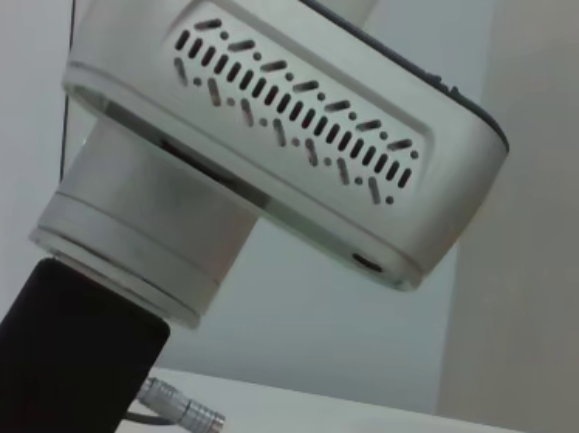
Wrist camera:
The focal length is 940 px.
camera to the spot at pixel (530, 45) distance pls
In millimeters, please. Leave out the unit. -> 1753
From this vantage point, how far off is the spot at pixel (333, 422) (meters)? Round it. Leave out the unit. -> 0.81
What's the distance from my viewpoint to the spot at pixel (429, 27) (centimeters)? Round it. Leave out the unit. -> 86
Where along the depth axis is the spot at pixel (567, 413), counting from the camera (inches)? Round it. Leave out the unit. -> 68
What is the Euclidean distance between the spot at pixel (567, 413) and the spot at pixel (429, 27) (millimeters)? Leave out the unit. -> 1094
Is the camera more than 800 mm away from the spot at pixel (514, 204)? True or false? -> true
